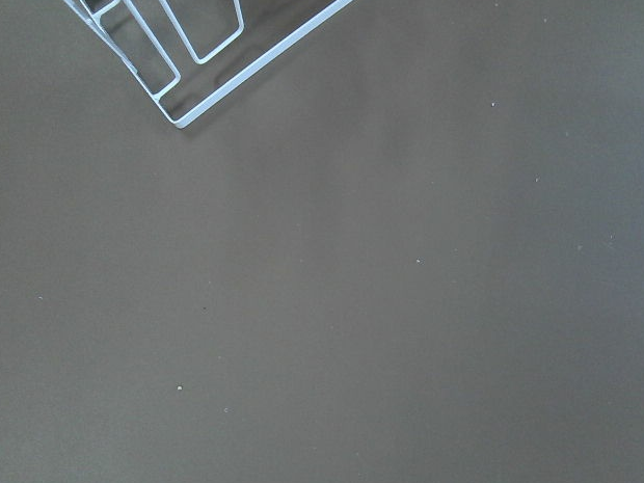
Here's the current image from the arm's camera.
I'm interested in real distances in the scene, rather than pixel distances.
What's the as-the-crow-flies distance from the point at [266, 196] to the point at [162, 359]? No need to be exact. 145 mm
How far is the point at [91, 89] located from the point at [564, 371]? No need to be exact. 416 mm
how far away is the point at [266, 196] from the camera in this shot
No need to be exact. 366 mm
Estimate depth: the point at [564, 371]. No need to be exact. 359 mm
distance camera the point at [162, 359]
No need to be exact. 363 mm
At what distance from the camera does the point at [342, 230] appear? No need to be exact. 365 mm
